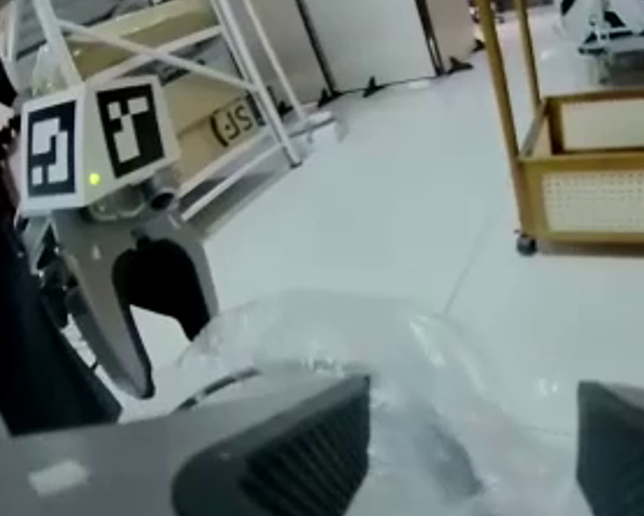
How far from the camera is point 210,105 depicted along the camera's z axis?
3.992 ft

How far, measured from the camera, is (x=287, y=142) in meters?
1.430

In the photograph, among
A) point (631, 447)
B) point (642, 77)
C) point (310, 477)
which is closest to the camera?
point (631, 447)

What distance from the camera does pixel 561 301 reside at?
42.3cm

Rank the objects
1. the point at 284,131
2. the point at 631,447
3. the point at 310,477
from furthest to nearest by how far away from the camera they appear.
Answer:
the point at 284,131 > the point at 310,477 > the point at 631,447

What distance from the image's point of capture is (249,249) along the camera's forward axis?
41.37 inches

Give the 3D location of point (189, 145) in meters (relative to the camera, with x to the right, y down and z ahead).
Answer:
(-0.460, -0.361, 1.212)

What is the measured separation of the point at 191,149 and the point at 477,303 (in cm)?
107.7

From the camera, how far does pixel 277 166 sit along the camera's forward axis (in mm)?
1540

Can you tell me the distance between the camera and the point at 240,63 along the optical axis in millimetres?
1231

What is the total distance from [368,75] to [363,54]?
13.6 cm

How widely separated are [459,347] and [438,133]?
2.897 feet

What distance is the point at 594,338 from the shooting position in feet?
1.169

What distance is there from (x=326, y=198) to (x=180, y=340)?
0.548 metres

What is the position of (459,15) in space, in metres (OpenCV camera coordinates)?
(0.752, -1.553, 1.804)

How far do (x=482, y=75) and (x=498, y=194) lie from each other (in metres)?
1.226

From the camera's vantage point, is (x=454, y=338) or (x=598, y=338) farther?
(x=454, y=338)

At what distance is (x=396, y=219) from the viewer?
31.85 inches

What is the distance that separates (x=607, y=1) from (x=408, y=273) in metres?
1.073

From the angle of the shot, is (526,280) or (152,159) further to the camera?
(526,280)

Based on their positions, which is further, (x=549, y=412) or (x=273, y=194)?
(x=273, y=194)

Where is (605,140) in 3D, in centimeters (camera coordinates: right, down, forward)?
(54.2, -23.3, 50.9)

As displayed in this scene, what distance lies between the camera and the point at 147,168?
0.241 meters
